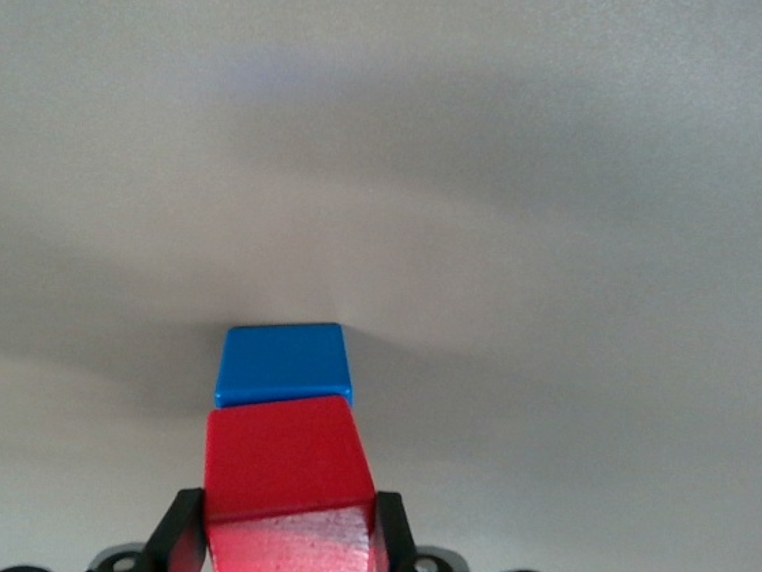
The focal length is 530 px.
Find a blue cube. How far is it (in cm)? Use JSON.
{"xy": [286, 362], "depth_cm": 20.4}
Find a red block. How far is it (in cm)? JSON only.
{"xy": [287, 505], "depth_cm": 14.7}
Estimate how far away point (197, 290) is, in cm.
21.7
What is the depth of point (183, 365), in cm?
23.6
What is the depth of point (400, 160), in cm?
19.3
